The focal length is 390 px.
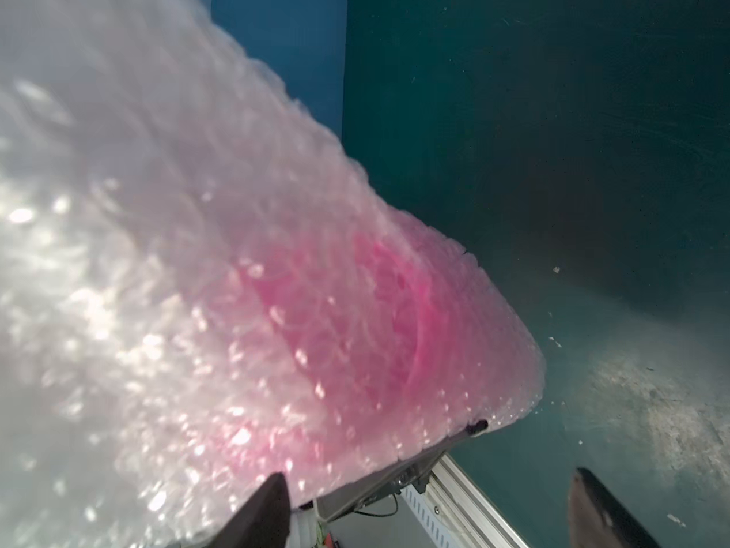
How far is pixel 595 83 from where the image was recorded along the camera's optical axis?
0.285 meters

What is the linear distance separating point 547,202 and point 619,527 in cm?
30.3

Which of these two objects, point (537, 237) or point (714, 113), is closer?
point (714, 113)

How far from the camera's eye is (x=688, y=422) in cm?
23.2

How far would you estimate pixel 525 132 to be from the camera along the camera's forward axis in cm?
34.7

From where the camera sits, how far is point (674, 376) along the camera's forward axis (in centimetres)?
23.9

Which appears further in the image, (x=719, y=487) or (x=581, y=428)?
(x=581, y=428)

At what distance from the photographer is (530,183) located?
0.342 meters

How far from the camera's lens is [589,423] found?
29.7 cm

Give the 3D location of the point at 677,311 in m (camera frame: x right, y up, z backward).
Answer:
(0.214, -0.024, -0.237)

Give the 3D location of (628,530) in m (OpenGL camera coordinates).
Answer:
(0.050, -0.046, -0.066)

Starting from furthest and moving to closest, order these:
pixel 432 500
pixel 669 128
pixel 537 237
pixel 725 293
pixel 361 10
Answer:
pixel 361 10, pixel 432 500, pixel 537 237, pixel 669 128, pixel 725 293

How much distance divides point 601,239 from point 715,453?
15.4 centimetres

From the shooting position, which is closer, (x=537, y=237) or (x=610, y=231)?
(x=610, y=231)

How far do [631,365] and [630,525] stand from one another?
0.248 m

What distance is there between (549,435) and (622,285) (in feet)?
0.479

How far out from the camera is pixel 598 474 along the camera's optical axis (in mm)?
290

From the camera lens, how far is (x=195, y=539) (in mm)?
134

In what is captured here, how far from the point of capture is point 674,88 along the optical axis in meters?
0.236

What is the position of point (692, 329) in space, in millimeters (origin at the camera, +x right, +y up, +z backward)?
(218, -34, -229)

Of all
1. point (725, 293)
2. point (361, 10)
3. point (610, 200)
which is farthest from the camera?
point (361, 10)

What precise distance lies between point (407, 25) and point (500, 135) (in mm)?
236

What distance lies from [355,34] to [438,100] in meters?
0.272
